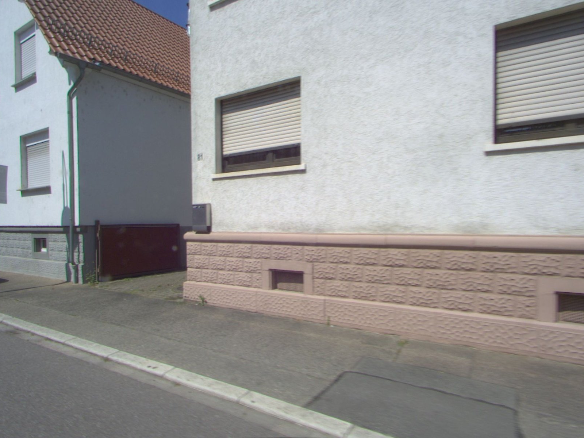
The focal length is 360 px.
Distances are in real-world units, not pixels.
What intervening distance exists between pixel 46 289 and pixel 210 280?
14.3 ft

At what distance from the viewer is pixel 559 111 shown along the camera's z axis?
12.8 feet

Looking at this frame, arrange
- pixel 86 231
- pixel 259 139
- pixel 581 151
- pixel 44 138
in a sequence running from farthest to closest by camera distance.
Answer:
pixel 44 138 > pixel 86 231 > pixel 259 139 > pixel 581 151

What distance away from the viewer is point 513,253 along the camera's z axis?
3941 mm

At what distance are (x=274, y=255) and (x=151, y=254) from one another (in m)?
5.69

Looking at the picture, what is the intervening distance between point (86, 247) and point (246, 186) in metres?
5.15

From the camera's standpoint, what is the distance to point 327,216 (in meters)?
5.18

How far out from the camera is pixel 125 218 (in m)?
9.44

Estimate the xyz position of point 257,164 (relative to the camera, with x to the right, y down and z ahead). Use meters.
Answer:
(-0.58, -0.87, 6.00)

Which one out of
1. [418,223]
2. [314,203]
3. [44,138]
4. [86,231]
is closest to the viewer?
[418,223]

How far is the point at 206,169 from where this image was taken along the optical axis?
21.1ft

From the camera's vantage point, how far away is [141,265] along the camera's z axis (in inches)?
380

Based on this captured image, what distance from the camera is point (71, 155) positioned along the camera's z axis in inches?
336

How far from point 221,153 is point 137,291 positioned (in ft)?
11.7

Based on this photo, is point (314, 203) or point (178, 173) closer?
point (314, 203)

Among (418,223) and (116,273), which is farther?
(116,273)

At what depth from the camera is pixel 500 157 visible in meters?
4.07

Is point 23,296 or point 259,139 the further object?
point 23,296

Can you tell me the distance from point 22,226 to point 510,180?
12130mm

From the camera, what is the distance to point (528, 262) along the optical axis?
12.7ft

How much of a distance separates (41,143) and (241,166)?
7.16m

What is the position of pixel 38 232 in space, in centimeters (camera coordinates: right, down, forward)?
(-708, 37, 986)

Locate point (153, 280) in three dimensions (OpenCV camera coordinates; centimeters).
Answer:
(-352, 149, 900)
